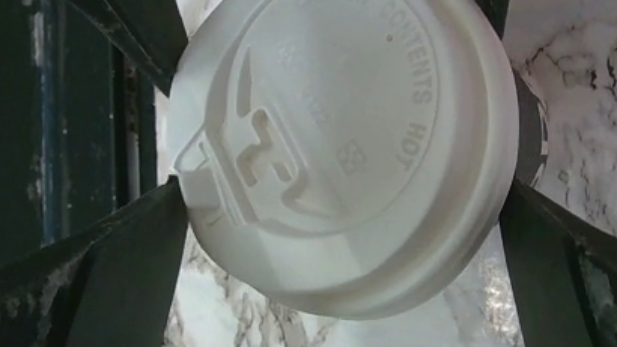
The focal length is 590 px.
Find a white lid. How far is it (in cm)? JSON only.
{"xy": [342, 119], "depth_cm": 12.8}
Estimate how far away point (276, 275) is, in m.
0.127
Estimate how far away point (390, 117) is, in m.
0.123
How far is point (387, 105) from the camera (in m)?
0.124
